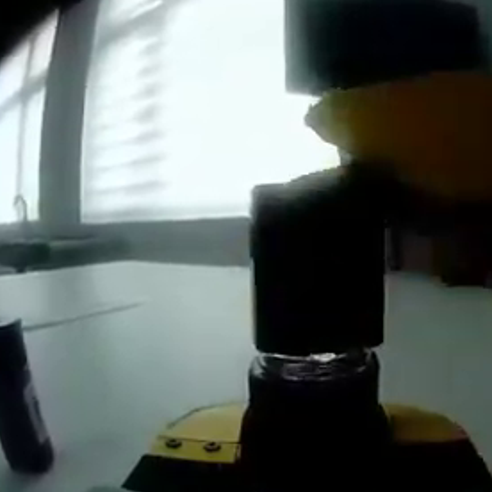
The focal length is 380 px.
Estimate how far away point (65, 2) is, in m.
2.242
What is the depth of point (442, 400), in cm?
24.3
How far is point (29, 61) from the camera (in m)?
2.457
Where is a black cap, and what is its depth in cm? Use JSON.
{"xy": [316, 225], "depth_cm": 8.8}
